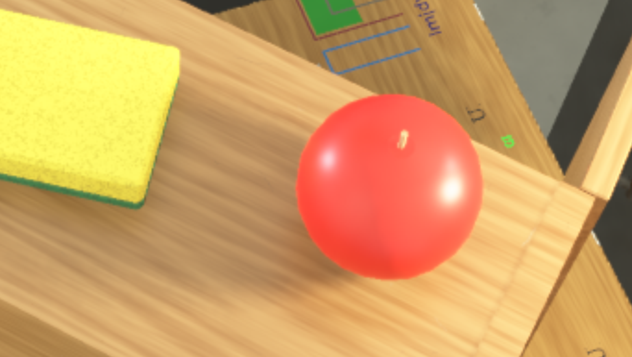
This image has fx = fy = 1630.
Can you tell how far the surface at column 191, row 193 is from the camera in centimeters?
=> 70
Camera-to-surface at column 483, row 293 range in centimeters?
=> 69
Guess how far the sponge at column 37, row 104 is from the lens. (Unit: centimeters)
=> 69
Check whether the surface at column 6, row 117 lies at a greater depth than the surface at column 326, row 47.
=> No
